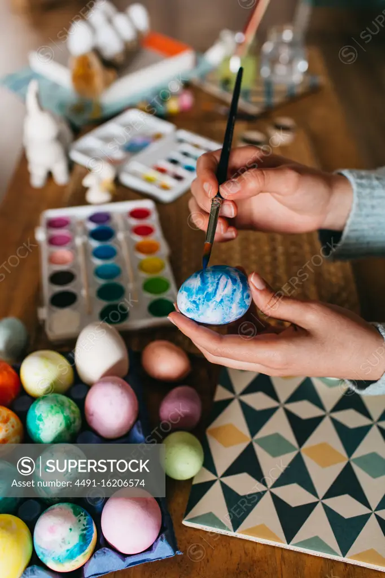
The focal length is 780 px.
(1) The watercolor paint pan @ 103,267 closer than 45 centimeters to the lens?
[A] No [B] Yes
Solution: A
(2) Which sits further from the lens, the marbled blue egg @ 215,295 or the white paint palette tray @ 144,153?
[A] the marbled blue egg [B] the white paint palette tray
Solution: B
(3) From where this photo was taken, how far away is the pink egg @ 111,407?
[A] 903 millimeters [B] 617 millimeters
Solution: B
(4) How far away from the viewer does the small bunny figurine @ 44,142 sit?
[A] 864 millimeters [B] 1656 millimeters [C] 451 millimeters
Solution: A
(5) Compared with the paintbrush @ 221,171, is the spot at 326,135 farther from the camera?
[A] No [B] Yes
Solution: B
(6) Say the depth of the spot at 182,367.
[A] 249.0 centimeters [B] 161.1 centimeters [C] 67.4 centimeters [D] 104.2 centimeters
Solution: C
